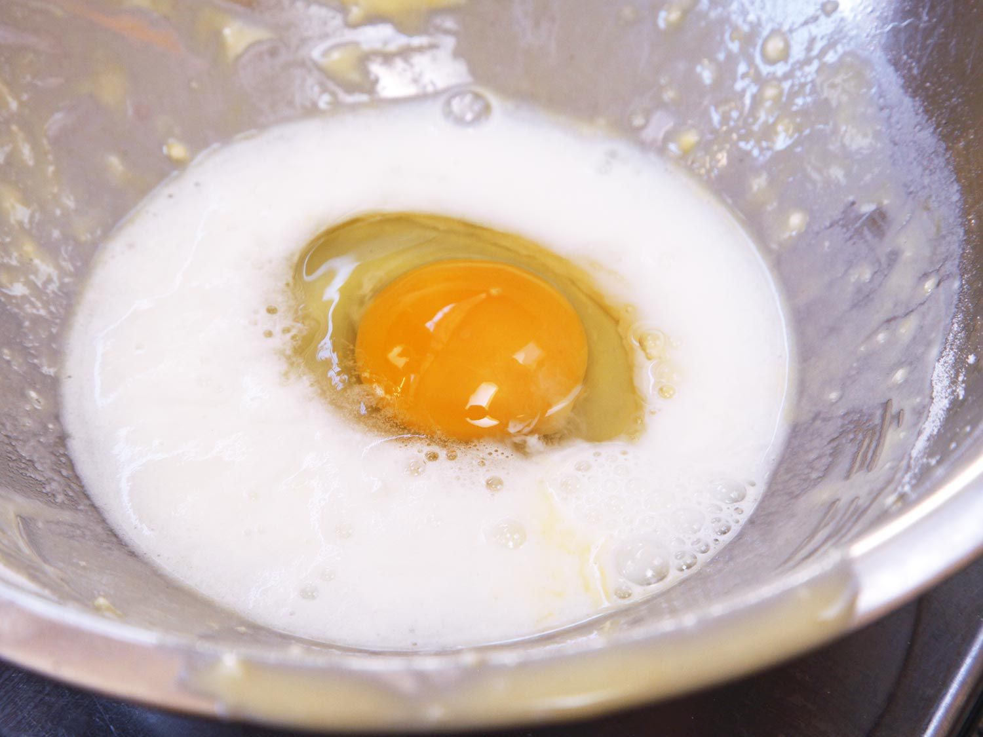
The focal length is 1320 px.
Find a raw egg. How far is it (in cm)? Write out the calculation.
Position in the image: (473, 351)
Edge pixels: (359, 333), (585, 367)
Span in pixels = √((585 − 359)² + (367 − 333)²) = 229 px
Actual span ≈ 4.1 cm
Distance from the camera = focal length × actual span / span in pixels = 1320 × 4.1 / 229 = 23.6 cm
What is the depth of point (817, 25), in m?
0.247
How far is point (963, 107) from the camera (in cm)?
23.1
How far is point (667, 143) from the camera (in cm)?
26.6
